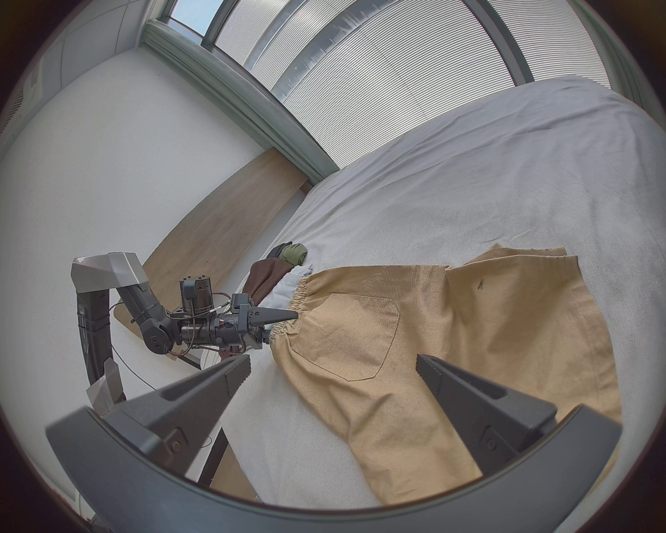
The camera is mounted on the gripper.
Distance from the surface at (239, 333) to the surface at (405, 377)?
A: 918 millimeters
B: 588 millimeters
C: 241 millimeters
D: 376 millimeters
C: 241 millimeters
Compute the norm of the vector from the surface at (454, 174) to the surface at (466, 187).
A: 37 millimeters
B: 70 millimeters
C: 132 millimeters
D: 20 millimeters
B: 70 millimeters
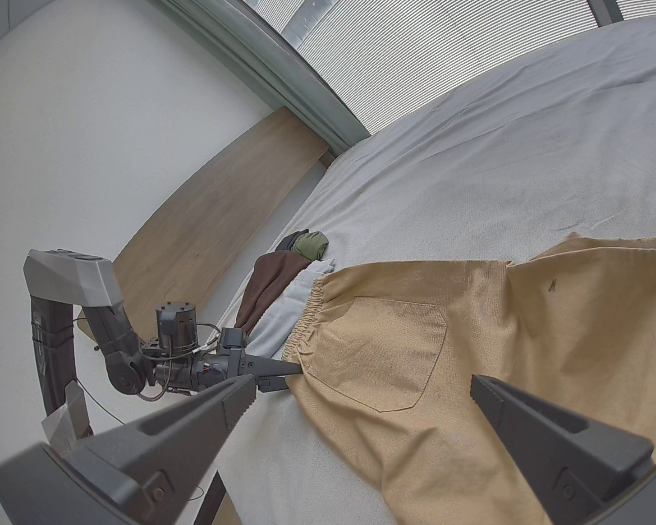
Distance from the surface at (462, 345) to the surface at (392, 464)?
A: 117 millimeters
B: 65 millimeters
A: 117 millimeters
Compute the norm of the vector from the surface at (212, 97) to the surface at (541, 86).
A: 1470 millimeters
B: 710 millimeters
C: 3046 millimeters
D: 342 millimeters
A: 1470 millimeters
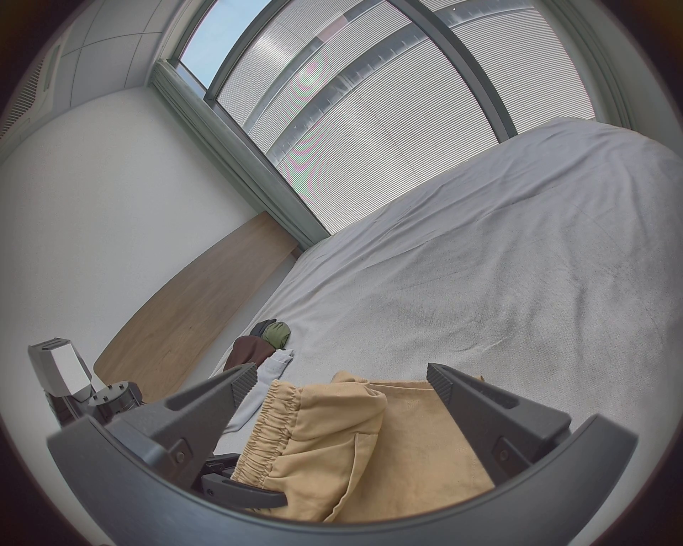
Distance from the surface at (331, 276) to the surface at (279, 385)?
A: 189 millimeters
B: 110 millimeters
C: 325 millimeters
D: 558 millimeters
D: 558 millimeters
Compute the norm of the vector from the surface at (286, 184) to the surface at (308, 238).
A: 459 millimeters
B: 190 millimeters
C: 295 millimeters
A: 459 millimeters
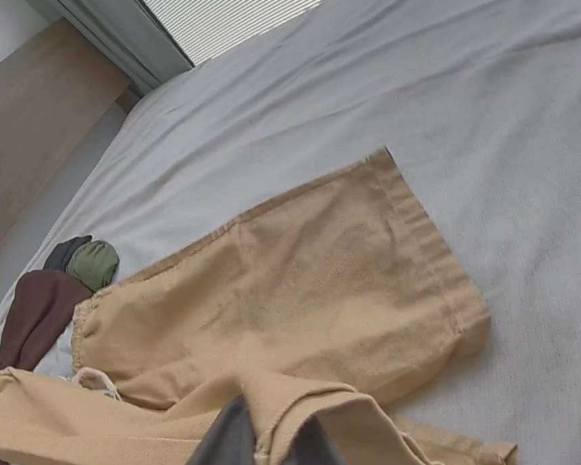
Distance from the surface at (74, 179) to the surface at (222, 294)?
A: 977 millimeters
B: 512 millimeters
A: 977 millimeters
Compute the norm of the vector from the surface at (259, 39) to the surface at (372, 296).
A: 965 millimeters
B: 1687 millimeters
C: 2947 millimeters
A: 965 millimeters
